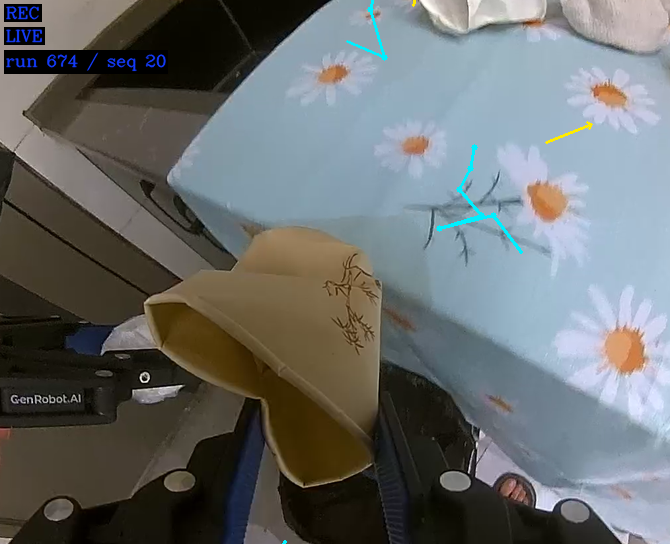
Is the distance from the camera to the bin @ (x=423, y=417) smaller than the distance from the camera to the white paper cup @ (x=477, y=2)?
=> no
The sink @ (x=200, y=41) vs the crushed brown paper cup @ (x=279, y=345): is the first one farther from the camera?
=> yes
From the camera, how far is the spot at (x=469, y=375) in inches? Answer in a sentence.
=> Its depth is about 9.3 in.
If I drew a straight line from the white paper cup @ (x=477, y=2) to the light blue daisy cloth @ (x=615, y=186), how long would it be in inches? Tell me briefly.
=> roughly 5.4 in
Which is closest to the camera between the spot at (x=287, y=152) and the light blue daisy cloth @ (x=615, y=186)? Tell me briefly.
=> The light blue daisy cloth @ (x=615, y=186), it seems.
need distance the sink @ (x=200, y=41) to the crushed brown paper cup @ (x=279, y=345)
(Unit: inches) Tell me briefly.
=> Around 28.1 in, point to point.
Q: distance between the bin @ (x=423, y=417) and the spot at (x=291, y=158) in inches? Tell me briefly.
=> ~15.4 in
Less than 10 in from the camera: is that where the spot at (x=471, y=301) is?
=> yes
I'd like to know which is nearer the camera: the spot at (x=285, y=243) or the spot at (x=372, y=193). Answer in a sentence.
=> The closer one is the spot at (x=285, y=243).
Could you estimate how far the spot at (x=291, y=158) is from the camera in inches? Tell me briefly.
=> Somewhere near 9.3 in.
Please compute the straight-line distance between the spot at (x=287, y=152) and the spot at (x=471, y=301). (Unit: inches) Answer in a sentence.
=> My estimate is 5.6 in.
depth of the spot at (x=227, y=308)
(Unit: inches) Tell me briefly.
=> Approximately 4.2 in.
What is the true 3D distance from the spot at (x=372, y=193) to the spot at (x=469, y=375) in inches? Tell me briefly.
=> Just about 4.9 in.
